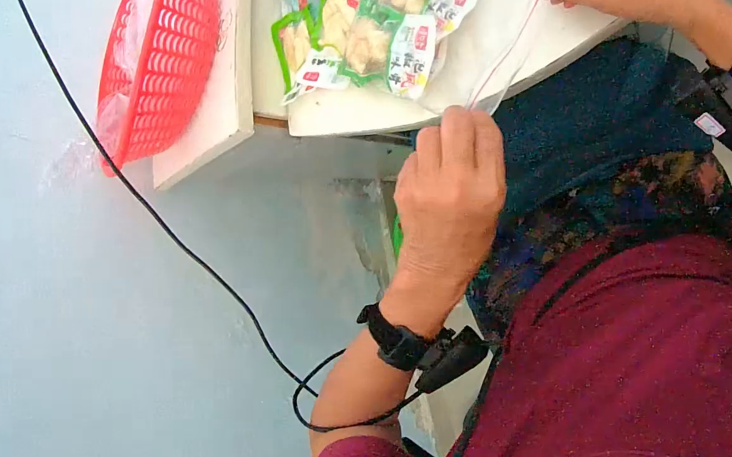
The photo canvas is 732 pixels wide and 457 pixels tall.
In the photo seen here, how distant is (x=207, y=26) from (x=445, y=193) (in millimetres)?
393

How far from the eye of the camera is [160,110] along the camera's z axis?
41.8cm

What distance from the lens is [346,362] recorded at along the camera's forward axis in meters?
0.329

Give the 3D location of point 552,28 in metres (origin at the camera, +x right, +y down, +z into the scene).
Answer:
(0.159, -0.173, 0.274)

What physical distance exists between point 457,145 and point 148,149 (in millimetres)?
424

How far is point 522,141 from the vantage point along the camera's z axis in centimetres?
43.1

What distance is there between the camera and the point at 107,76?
21.60 inches

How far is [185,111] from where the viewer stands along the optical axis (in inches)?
17.81

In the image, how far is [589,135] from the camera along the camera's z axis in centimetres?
38.2

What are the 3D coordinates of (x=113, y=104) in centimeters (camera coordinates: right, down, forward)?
(-31.2, -12.6, 37.4)

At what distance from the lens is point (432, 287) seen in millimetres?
272

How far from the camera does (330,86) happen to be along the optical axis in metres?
0.438

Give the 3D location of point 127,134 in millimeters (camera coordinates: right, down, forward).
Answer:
(-293, -94, 390)

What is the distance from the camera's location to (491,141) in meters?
0.236
